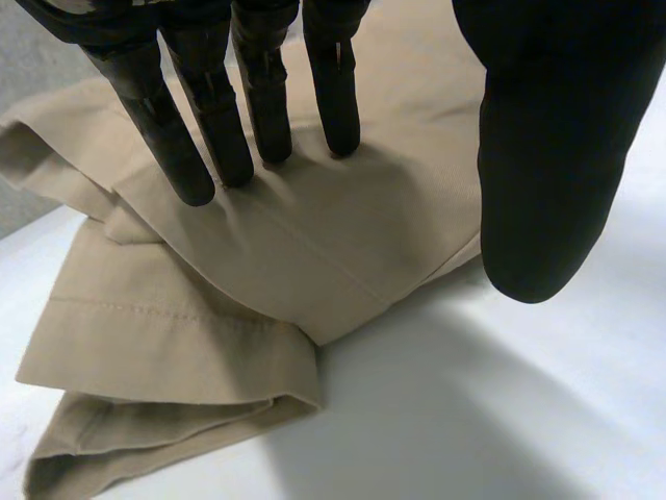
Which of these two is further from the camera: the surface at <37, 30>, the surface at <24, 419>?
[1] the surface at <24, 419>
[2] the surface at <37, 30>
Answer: [2]
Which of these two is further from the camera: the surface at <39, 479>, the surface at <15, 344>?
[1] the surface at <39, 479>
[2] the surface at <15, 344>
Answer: [2]
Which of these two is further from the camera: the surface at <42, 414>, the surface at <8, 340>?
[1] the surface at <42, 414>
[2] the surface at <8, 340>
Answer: [2]
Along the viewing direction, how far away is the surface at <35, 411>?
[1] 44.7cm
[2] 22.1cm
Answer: [2]
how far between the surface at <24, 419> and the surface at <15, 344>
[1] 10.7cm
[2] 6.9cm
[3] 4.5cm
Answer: [1]
